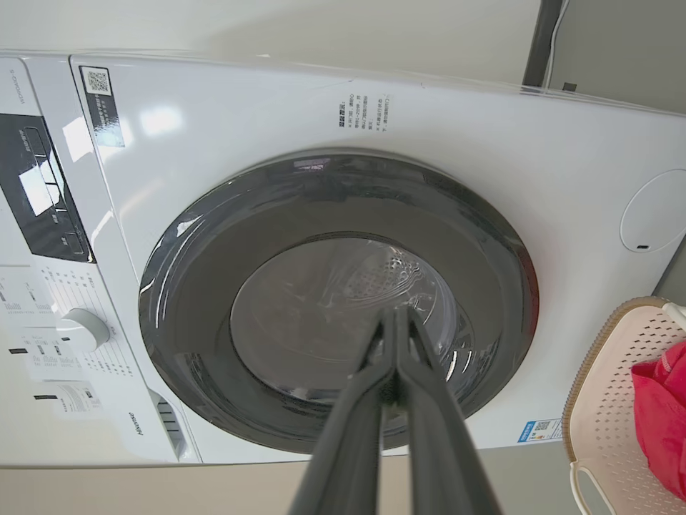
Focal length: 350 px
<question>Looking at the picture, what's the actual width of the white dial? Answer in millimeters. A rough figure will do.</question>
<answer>About 55 mm.</answer>
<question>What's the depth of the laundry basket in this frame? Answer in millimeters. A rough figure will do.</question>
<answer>About 443 mm.</answer>
